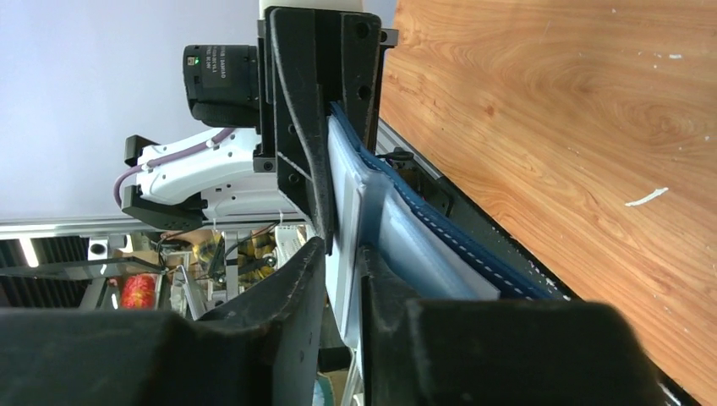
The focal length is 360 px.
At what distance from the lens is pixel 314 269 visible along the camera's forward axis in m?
0.113

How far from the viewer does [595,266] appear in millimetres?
327

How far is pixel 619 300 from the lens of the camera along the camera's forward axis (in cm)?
30.9

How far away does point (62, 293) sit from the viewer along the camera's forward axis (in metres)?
3.826

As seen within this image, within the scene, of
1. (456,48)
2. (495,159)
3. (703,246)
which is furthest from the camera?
(456,48)

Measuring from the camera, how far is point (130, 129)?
0.716 meters

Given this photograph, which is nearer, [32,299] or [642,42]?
[642,42]

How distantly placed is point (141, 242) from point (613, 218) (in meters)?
0.890

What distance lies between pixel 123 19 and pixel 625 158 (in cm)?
75.5

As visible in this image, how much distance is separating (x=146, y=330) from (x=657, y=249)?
0.356 meters

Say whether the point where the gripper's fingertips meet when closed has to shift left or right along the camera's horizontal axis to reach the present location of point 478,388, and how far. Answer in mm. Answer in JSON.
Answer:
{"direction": "right", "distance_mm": 16}

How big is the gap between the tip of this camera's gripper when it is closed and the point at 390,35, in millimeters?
130

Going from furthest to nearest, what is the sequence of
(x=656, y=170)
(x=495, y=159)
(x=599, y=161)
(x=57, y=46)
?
(x=57, y=46) → (x=495, y=159) → (x=599, y=161) → (x=656, y=170)

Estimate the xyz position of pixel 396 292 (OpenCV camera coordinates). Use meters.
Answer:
(0.010, 0.023, 0.090)

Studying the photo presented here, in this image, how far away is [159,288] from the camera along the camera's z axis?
158.31 inches

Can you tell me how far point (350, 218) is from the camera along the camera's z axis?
0.457ft

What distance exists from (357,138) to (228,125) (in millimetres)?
169

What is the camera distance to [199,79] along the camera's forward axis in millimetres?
259

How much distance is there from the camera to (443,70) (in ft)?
1.784

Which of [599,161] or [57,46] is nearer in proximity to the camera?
[599,161]

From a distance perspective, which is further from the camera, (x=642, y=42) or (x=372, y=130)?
(x=642, y=42)

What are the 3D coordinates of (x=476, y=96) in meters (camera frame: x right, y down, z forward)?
(0.160, -0.138, 0.476)

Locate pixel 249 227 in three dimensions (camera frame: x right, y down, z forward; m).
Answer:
(-0.254, 0.065, 0.879)

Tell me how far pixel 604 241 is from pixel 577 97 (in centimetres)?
13.6

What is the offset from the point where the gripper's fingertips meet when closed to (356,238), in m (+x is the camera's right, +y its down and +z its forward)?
(0.006, -0.004, -0.011)

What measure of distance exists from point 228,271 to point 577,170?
2.694 feet

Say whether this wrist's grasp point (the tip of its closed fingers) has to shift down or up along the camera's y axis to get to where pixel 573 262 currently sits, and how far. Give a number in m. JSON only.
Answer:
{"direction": "down", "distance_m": 0.042}
